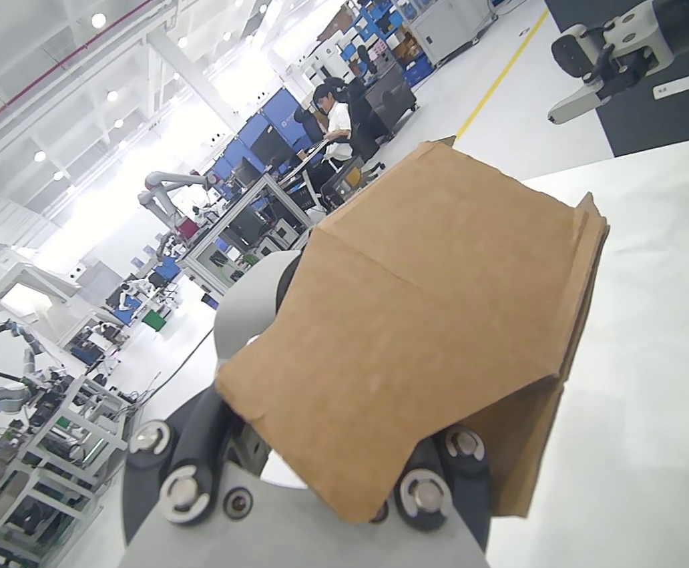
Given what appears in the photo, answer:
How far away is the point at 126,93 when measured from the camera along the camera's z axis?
6.41 meters

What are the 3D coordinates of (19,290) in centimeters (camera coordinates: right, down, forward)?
(-731.9, 14.4, 611.8)

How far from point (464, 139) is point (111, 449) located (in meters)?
4.42

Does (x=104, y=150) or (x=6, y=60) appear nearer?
(x=6, y=60)

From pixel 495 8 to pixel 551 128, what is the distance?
213.39 inches

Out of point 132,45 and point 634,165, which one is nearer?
point 634,165

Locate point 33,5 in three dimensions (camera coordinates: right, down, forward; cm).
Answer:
(-503.3, -458.9, 410.4)

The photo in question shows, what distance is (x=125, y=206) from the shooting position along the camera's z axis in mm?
7234

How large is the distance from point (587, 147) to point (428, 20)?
476.5 centimetres

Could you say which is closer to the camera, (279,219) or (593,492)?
(593,492)

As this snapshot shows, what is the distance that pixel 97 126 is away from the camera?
6406 millimetres

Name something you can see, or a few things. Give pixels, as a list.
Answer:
- carton [424, 325]

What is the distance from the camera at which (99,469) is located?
10.150ft

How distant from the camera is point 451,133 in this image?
119.26 inches

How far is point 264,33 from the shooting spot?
7.18 m

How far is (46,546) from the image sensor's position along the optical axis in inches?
103.85

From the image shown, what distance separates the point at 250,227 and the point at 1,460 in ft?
11.33

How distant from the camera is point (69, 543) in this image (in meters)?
2.39
